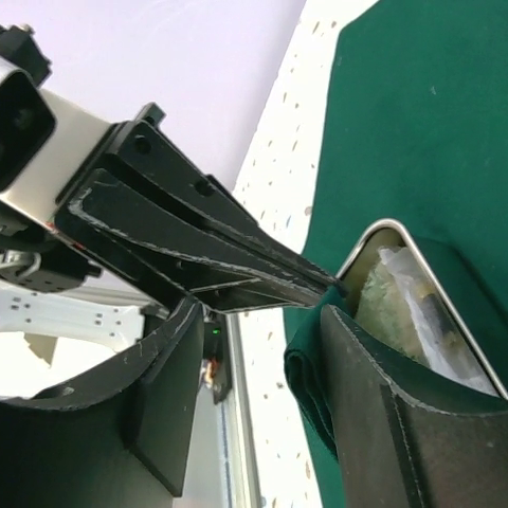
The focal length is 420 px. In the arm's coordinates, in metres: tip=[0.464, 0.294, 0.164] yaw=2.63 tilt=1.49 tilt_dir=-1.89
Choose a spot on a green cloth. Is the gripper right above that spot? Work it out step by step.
Green cloth: pixel (460, 132)
Spot straight below the gripper: (481, 344)
Gap right in the image ≈ -0.002 m
Gap up in the image ≈ 0.145 m
Image right, in the arm's axes = (cos(yaw), sin(yaw)) = (cos(2.63), sin(2.63)) = (-0.872, 0.490)
Image up, in the arm's axes = (-sin(yaw), cos(yaw)) = (-0.490, -0.872)
Move = gap right * image right + gap up * image up = -0.002 * (-0.872, 0.490) + 0.145 * (-0.490, -0.872) = (-0.069, -0.127) m
Goal = tip + move = (0.464, 0.294) + (-0.069, -0.127) = (0.395, 0.167) m
Distance to move = sqrt((-0.069)^2 + (-0.127)^2) = 0.145 m
Lined up (within 0.02 m)? 0.145 >= 0.02, so no
